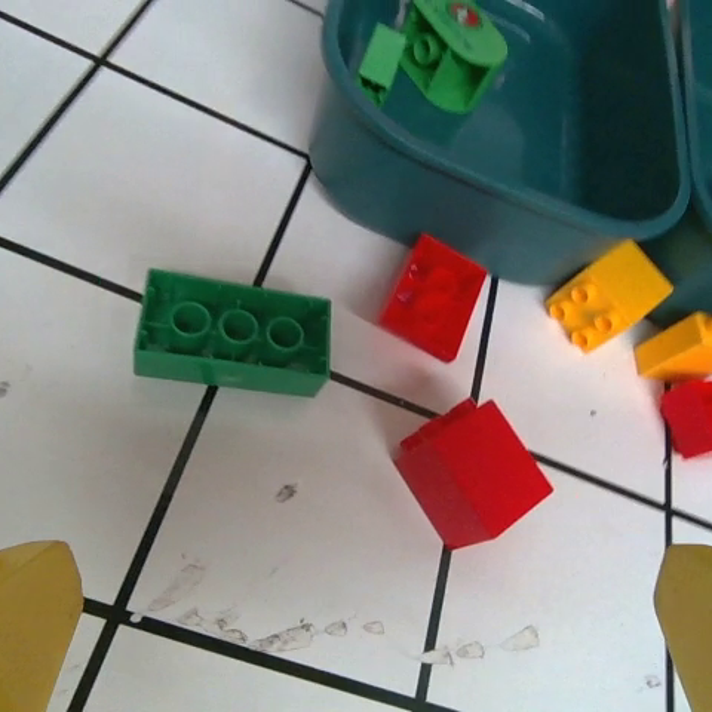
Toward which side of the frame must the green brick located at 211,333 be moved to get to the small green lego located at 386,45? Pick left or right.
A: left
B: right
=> B
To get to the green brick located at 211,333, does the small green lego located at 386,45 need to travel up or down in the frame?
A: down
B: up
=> A
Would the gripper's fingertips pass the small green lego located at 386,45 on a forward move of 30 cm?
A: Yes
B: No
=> A
